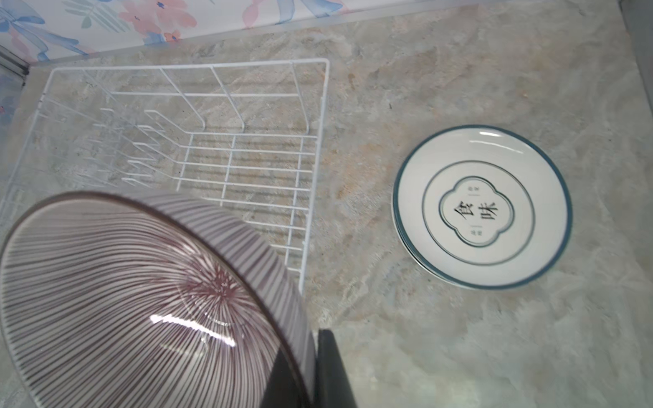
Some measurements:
Pixel (441, 64) or the top plate at pixel (481, 210), farther from camera? Answer: Pixel (441, 64)
What distance separates pixel (524, 3) from the camera? Answer: About 0.425 metres
please estimate depth for pixel (398, 33) Answer: About 0.448 metres
Tell me how far into the scene pixel (615, 383) sits, measured from the camera. Answer: About 0.318 metres
